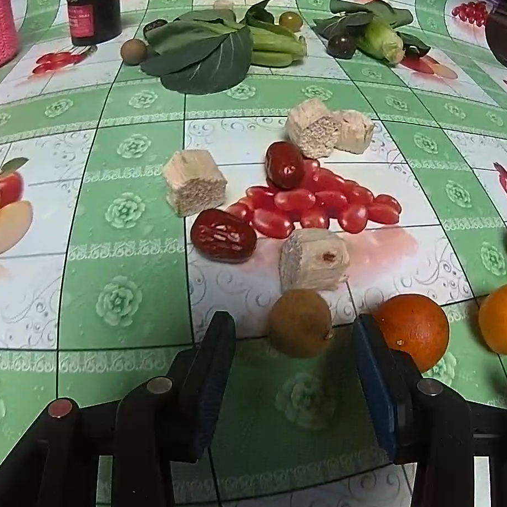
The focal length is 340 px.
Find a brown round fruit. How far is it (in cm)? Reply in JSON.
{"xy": [300, 323], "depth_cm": 11.4}
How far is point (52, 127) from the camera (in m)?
0.18
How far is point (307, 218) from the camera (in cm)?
16.7
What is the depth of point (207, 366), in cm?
8.6
